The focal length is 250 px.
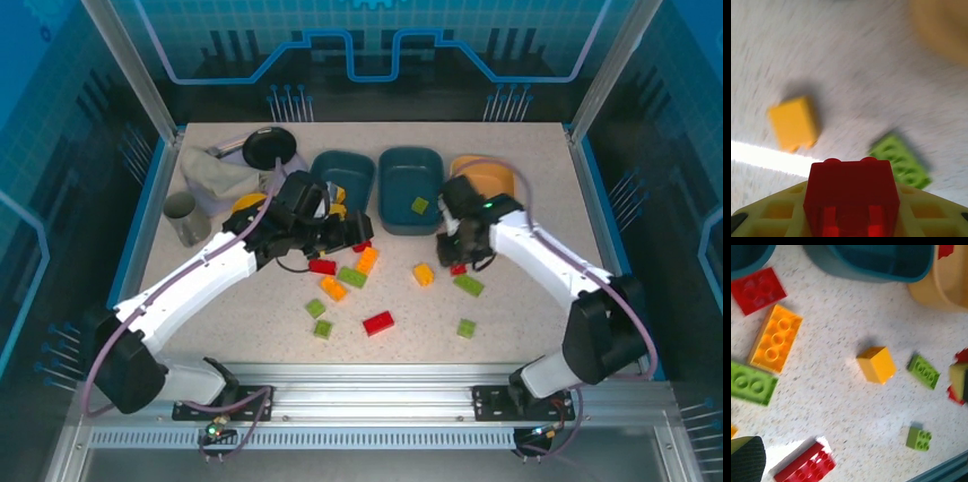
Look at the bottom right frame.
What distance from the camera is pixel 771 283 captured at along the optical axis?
242 millimetres

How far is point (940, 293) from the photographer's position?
0.318 meters

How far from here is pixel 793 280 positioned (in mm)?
276

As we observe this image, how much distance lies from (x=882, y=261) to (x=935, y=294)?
8.7 cm

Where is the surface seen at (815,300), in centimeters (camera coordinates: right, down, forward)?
(-4.1, -7.4, 29.1)

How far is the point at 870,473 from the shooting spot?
35.2cm

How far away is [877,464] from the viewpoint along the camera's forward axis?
358mm

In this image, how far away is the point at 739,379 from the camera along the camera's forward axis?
9.60 inches

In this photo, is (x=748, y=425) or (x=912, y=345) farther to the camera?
(x=912, y=345)

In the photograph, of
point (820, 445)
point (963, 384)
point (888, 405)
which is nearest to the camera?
point (963, 384)

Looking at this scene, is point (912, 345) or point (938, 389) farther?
point (938, 389)

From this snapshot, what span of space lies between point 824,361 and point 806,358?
25 millimetres

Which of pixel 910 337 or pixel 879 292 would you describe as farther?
pixel 910 337

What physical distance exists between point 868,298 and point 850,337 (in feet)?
0.200

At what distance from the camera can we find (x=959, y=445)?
0.472m

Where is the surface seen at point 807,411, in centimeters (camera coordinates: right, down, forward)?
(-4.9, 5.6, 29.4)

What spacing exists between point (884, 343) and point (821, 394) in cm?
12.0

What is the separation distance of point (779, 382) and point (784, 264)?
0.426ft

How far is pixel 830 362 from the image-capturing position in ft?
1.008

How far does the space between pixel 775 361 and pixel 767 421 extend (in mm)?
69

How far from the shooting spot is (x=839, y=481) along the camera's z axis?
324mm

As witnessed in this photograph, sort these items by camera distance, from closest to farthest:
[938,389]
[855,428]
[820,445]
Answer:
1. [820,445]
2. [855,428]
3. [938,389]

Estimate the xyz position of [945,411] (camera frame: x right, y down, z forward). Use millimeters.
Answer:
(178, 89, 443)
